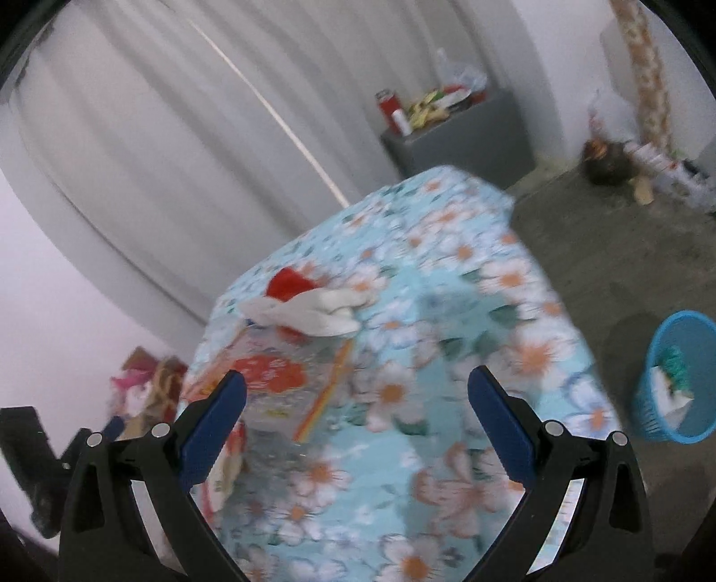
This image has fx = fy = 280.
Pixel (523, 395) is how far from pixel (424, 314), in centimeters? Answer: 12.4
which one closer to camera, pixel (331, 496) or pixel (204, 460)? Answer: pixel (204, 460)
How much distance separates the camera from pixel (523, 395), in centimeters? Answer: 16.7
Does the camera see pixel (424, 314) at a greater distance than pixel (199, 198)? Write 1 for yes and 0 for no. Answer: 0
